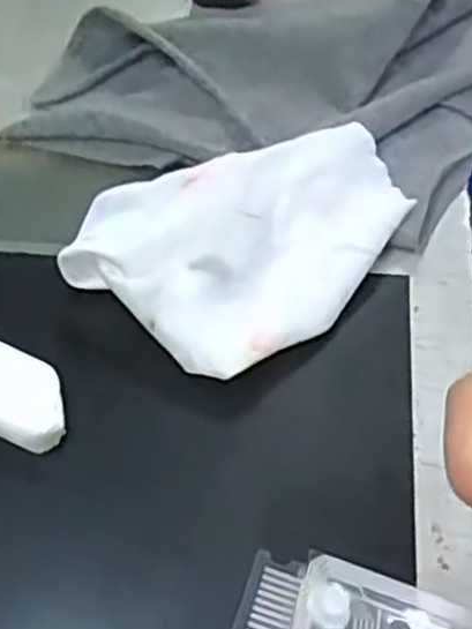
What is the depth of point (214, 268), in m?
0.290
